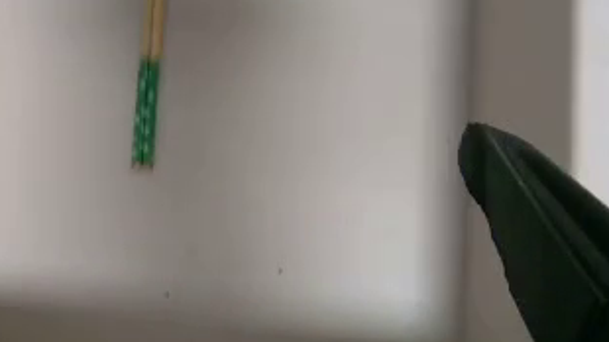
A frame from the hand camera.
The spot at (x=266, y=246) appears at a camera distance of 43.3cm.
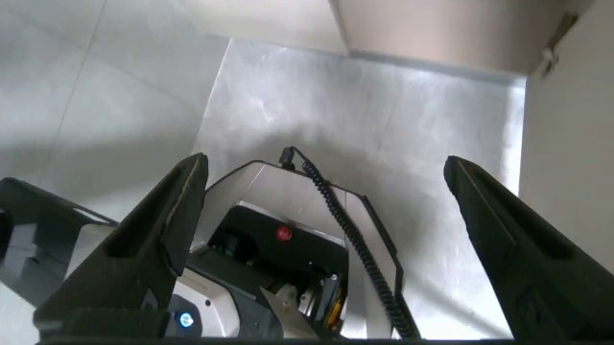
The spot at (x=422, y=272) appears at a camera distance of 74.1cm.
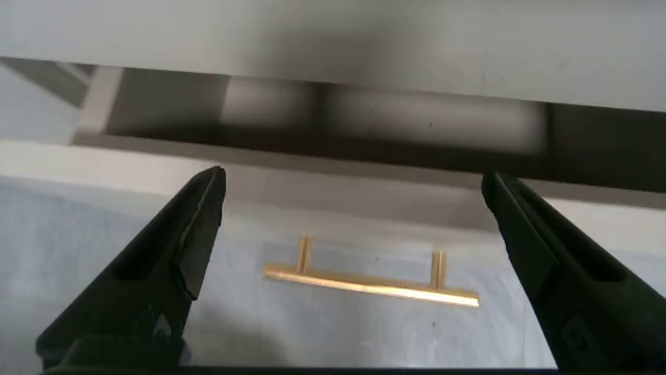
The spot at (x=515, y=327) appears at a camera distance of 59.4cm.
